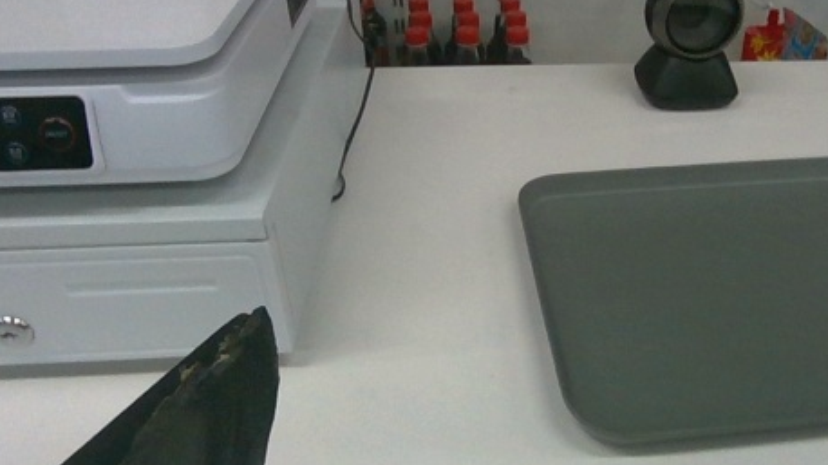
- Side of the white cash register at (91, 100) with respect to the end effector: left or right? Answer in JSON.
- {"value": "left"}
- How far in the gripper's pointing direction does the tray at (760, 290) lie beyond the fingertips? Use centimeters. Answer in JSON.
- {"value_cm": 29.7}
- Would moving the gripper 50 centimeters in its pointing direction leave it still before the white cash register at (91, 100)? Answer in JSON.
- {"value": false}
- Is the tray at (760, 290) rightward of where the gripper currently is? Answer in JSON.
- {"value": true}
